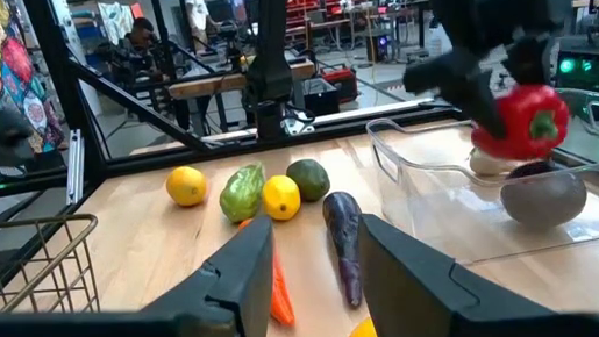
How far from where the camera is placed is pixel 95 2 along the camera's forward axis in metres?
3.96

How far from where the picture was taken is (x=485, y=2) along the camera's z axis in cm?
37.9

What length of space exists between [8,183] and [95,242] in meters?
0.43

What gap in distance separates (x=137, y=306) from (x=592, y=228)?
45.2 cm

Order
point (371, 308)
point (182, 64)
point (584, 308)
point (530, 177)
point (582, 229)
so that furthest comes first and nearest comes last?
point (182, 64) > point (582, 229) > point (530, 177) > point (584, 308) > point (371, 308)

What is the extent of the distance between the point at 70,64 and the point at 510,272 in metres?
0.76

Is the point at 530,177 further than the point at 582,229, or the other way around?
the point at 582,229

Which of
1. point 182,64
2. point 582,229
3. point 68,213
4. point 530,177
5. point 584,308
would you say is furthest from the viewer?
point 182,64

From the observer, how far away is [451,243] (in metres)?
0.39

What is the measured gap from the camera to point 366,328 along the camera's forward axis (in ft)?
0.75

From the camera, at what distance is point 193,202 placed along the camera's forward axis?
1.814ft

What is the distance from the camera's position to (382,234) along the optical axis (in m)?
0.09

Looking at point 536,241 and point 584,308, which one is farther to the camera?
point 536,241

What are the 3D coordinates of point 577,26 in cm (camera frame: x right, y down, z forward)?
(227.2, -116.7, 324.2)

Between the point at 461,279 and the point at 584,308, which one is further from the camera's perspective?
the point at 584,308

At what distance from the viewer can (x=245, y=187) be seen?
502 millimetres

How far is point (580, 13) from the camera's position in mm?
3195

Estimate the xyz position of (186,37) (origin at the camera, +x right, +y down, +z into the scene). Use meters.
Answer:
(-0.877, -1.015, 2.883)

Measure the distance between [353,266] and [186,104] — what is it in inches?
83.89

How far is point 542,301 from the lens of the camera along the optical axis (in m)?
0.30

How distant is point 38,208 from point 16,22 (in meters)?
3.52

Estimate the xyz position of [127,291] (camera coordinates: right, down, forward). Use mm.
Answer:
(-182, 130, 384)

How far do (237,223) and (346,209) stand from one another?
0.506ft
